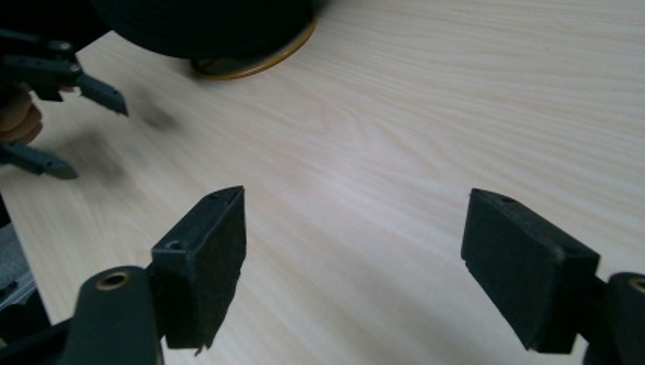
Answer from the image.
Camera distance of pixel (139, 76)? Answer in a sentence. It's about 41.6 cm away.
Depth comparison between the hat located at (213, 23) and pixel (431, 323): which is farther? Answer in a sentence. That's the hat located at (213, 23).
I'd like to know the distance between the hat located at (213, 23) and pixel (105, 122). Tell me briefly. Close to 17.8 cm.
Which sits closer to the camera, pixel (105, 122) or pixel (308, 341), in this frame? Answer in a sentence. That's pixel (308, 341).
Find the distance between pixel (64, 271) and the camera. Tell me briefly. 25.4 cm, roughly.
